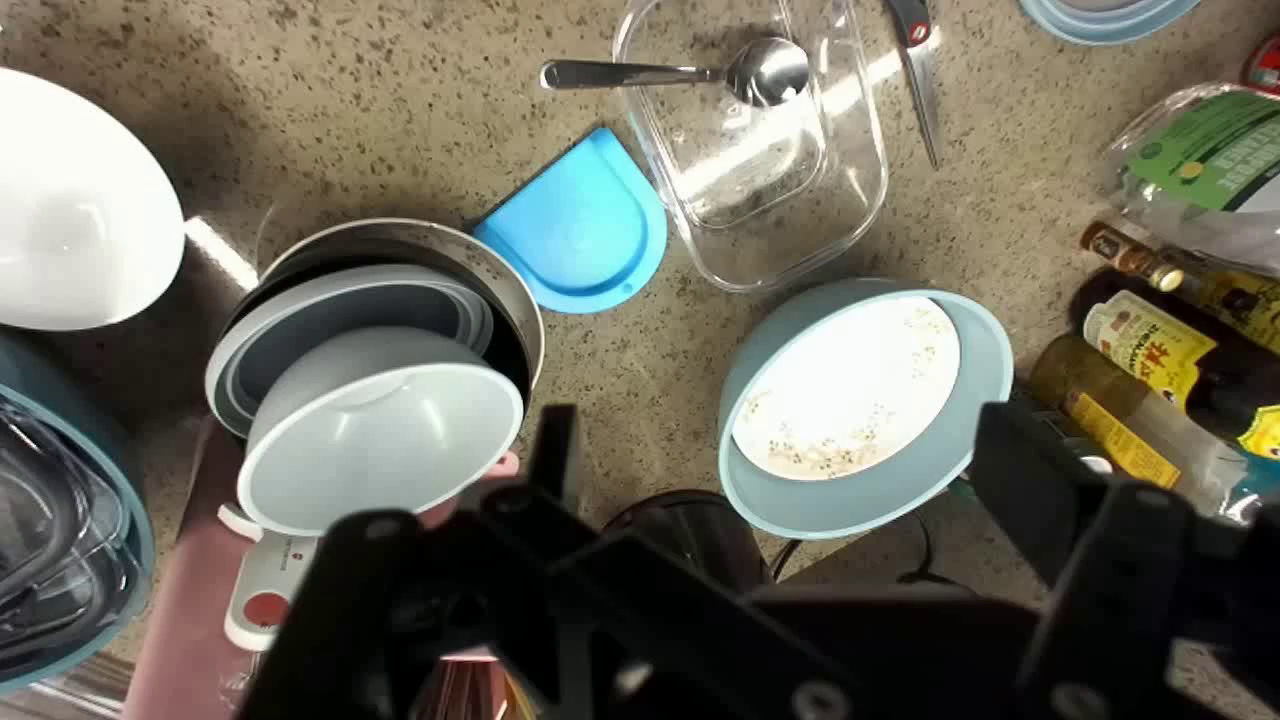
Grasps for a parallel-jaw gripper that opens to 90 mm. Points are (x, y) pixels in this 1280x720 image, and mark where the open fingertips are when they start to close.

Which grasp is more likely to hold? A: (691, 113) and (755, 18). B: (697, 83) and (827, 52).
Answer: B

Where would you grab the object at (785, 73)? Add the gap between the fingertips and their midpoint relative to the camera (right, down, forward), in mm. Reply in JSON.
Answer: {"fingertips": [[734, 117], [795, 20]], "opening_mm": 63, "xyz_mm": [72, -175, 440]}

